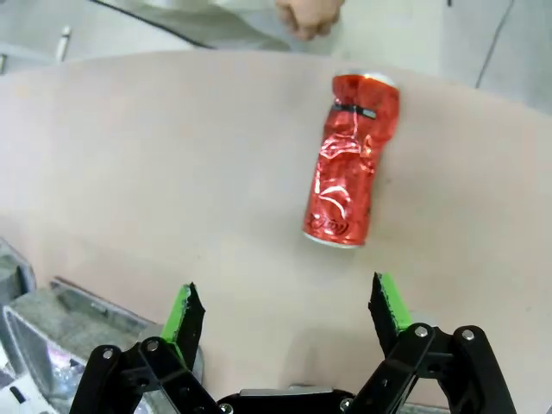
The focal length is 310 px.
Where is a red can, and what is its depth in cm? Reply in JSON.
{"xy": [351, 172], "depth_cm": 20.9}
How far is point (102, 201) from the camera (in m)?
0.343
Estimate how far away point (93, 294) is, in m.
0.378
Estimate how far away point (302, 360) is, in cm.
29.9
